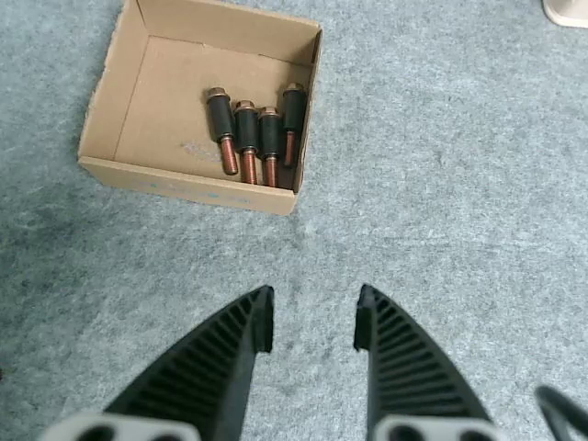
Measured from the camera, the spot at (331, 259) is 0.335 m away.
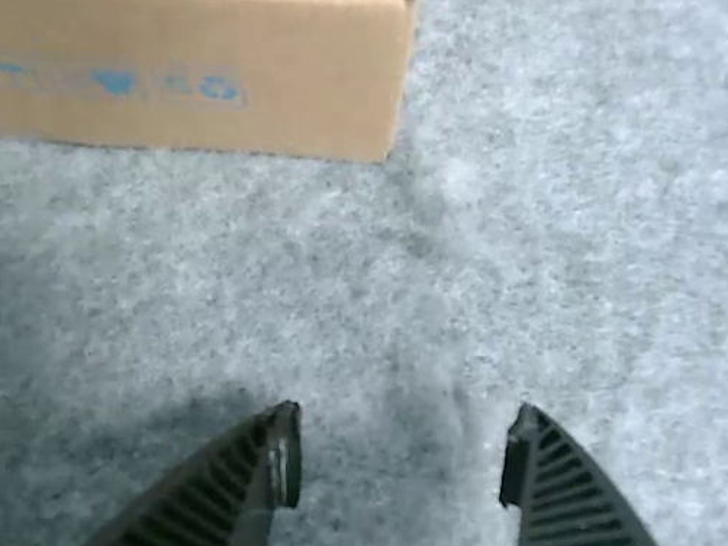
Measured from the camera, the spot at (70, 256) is 0.151 m away.
